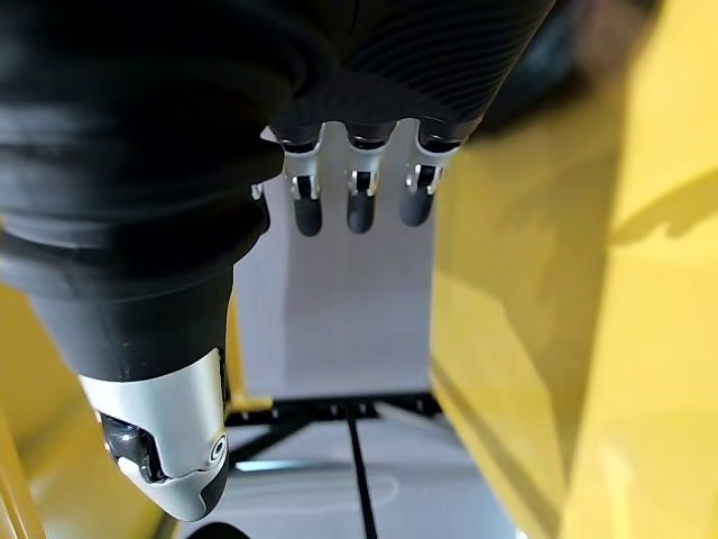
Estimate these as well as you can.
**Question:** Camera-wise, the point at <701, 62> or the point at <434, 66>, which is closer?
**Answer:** The point at <434, 66>

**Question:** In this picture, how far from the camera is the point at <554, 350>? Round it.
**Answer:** 24 centimetres

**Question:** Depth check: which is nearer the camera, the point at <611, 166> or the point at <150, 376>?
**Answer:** The point at <150, 376>

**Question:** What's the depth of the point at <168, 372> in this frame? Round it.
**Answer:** 7 centimetres

